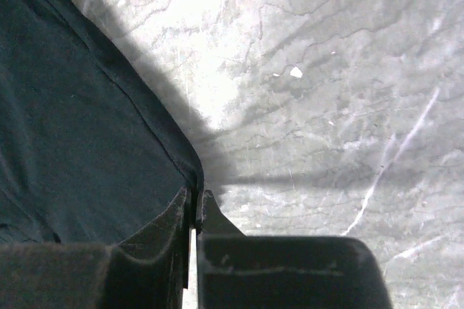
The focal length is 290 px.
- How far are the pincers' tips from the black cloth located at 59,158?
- The gap is 0.100 m.
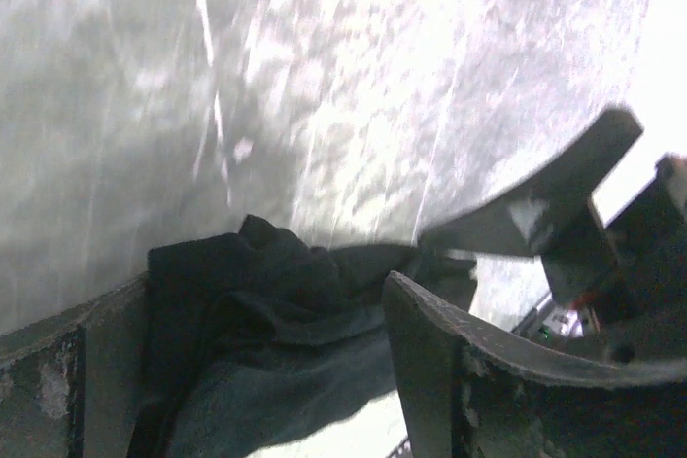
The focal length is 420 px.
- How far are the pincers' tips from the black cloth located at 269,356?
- The gap is 0.047 m.
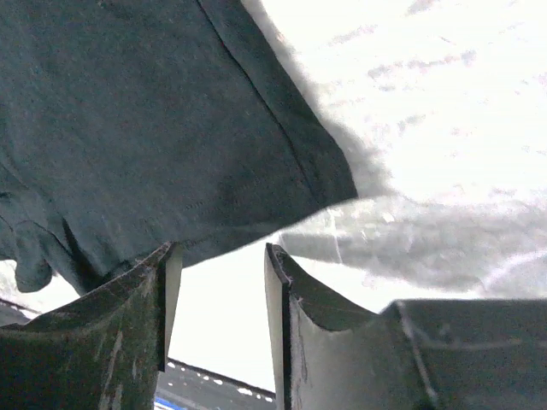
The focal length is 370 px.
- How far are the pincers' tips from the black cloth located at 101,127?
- The gap is 0.074 m.
